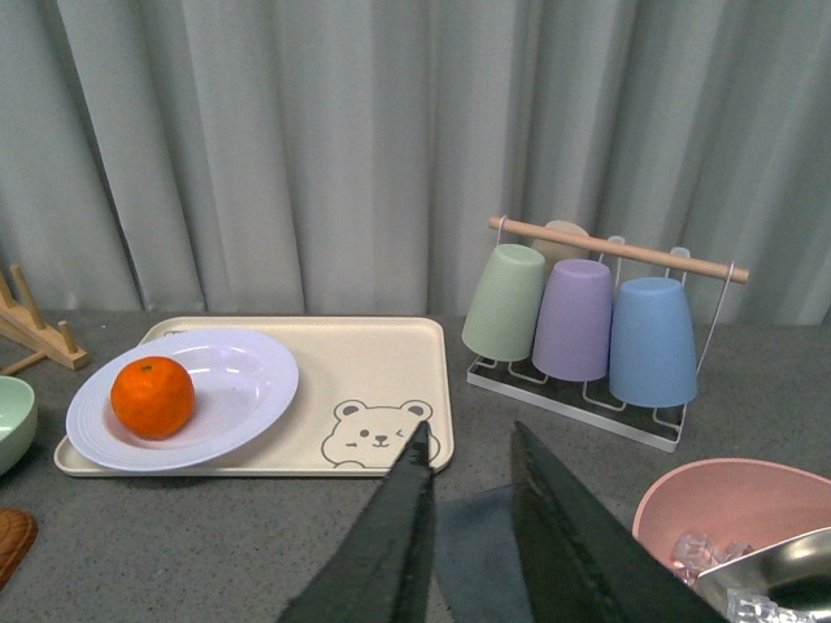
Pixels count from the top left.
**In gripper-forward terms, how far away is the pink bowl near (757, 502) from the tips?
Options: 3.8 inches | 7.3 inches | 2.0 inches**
7.3 inches

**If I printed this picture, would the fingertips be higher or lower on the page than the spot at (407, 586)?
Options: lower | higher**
higher

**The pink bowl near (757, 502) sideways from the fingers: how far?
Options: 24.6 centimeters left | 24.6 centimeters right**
24.6 centimeters right

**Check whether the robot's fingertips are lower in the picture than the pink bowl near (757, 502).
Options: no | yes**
no

